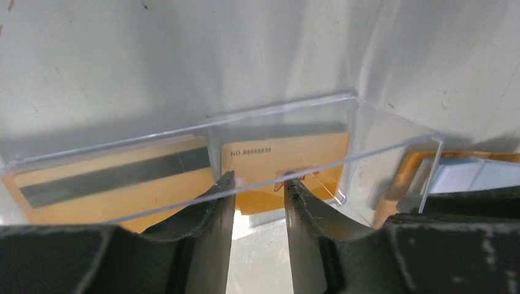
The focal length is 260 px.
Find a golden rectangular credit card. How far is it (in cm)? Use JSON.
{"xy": [100, 189], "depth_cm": 13.5}
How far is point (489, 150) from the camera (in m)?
0.25
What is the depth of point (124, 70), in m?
0.12
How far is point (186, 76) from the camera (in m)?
0.13
